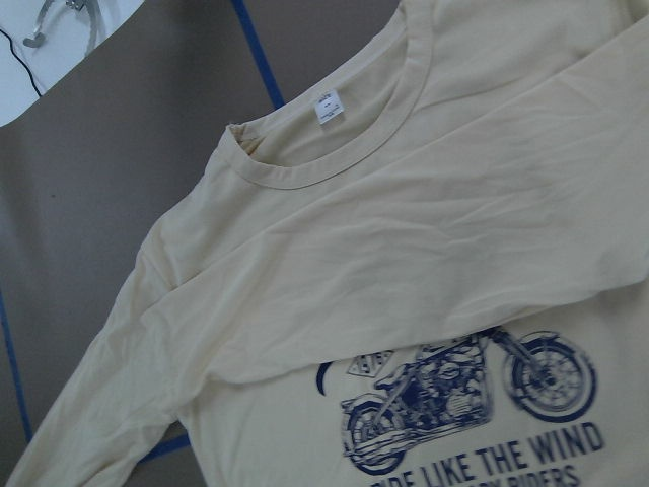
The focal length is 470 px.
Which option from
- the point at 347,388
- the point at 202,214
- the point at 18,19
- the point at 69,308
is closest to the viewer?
the point at 347,388

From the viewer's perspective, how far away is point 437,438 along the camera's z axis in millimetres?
317

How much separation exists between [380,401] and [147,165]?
11.92 inches

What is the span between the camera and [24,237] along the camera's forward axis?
51.8cm

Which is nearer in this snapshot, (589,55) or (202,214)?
(589,55)

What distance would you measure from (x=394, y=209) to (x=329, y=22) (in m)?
0.164

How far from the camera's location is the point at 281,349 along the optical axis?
36.8 centimetres

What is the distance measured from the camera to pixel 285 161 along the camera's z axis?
385mm

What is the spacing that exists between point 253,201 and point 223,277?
70 millimetres

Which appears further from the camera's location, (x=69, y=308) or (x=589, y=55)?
(x=69, y=308)

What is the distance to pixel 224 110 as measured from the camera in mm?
414

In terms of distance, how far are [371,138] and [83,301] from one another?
333 millimetres

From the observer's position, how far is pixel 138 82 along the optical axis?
46.1 centimetres

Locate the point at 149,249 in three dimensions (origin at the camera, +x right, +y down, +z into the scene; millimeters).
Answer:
(-162, 6, 432)

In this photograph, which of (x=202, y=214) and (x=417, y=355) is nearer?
(x=417, y=355)

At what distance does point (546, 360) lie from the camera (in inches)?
11.50

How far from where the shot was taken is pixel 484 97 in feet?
1.052

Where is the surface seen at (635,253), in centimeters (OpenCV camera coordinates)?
(17.5, 0.6, 26.4)

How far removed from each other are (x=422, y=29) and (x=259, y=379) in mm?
294

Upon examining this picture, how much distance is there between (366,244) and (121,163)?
0.272m

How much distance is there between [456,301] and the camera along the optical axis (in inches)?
12.31

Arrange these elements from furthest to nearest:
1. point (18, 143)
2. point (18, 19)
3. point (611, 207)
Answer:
point (18, 19) → point (18, 143) → point (611, 207)

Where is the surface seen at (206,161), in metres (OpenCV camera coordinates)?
(-0.107, -0.072, 0.420)
